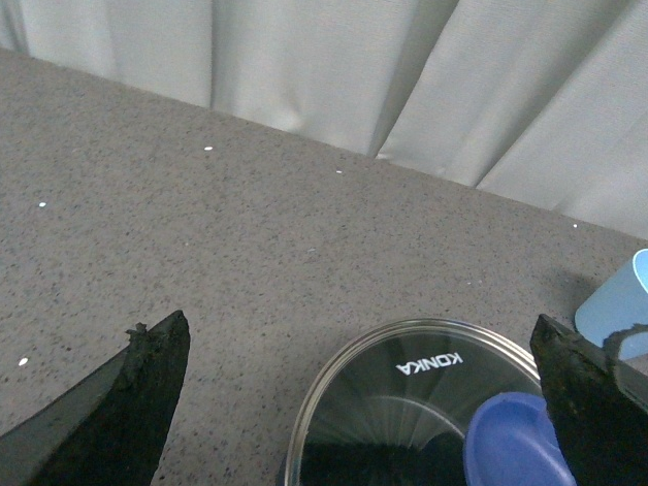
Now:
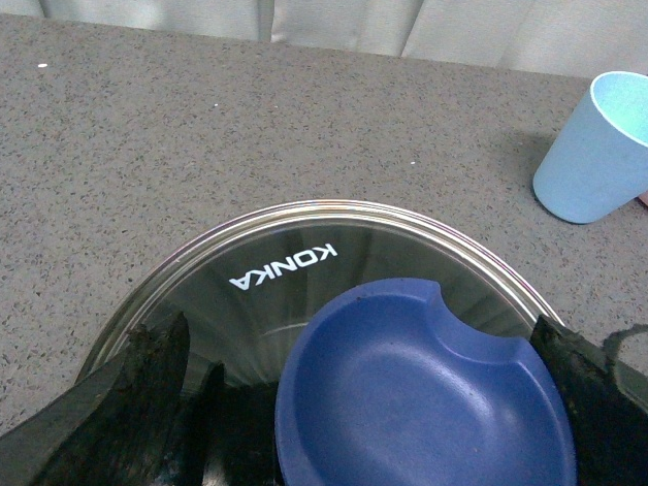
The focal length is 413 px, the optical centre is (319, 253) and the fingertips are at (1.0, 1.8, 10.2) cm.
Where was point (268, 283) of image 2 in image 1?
[421, 373]
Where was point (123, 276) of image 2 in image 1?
[258, 330]
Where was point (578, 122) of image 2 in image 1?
[620, 283]
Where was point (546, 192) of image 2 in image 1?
[585, 327]
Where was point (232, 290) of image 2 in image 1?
[398, 373]
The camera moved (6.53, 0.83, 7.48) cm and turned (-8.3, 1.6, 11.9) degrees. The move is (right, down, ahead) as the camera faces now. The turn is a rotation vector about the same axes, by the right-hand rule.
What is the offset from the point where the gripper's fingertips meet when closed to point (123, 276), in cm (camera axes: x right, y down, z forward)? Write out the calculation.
Match in image 1: (258, 330)
Lens distortion: small
Corrected for the turn = (258, 330) rotated by (8.3, -1.6, -11.9) degrees = (258, 282)
Shift in x = 258 - 123 = 135 px
Pixels from centre = 258 - 319 = -61 px
Depth = (focal length * move right - pixels from centre * move ahead) / shift = (413 * 6.53 - (-61) * 7.48) / 135 = (2696.89 - (-456.28)) / 135 = 3153.17 / 135 = 23.4 cm
Right of the camera = (x - centre x) * depth / focal length = (123 - 319) * 23.4 / 413 = -11.1 cm
Down from the camera = (y - centre y) * depth / focal length = (276 - 253) * 23.4 / 413 = 1.3 cm
From the fingertips = (right, down, depth) - fingertips = (-11.1, 1.3, 23.4) - (1.0, 1.8, 10.2) = (-12.1, -0.5, 13.2) cm
Would closing now pinch that exact spot? no
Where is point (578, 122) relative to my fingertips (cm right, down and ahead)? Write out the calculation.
Match in image 1: (620, 283)
Lens distortion: small
Corrected for the turn = (620, 283) rotated by (8.3, -1.6, -11.9) degrees = (599, 162)
Shift in y = 162 - 122 = 40 px
Pixels from centre = 162 - 253 = -91 px
Depth = (focal length * move down - pixels from centre * move ahead) / shift = (413 * 0.83 - (-91) * 7.48) / 40 = (342.79 - (-680.68)) / 40 = 1023.47 / 40 = 25.6 cm
Right of the camera: about 16.3 cm
Down from the camera: about -8.2 cm
From the fingertips = (right, down, depth) - fingertips = (16.3, -8.2, 25.6) - (1.0, 1.8, 10.2) = (15.3, -10.0, 15.4) cm
Would closing now pinch that exact spot? no
